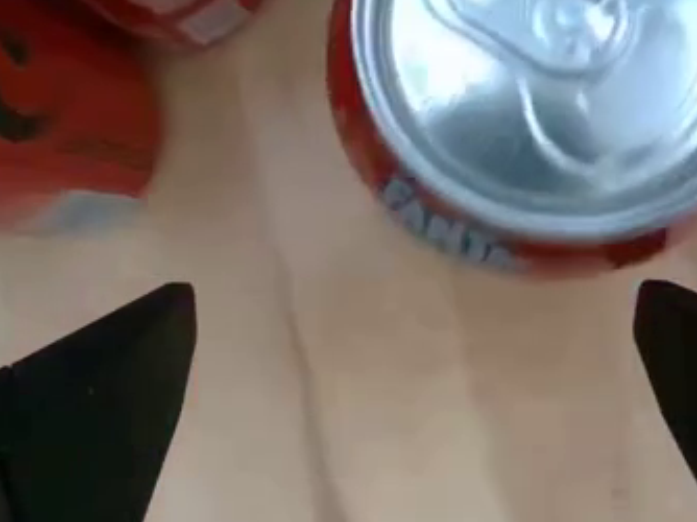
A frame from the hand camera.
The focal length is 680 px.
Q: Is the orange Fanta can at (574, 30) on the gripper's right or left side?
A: right
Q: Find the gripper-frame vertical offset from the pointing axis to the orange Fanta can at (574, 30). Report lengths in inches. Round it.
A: 2 up
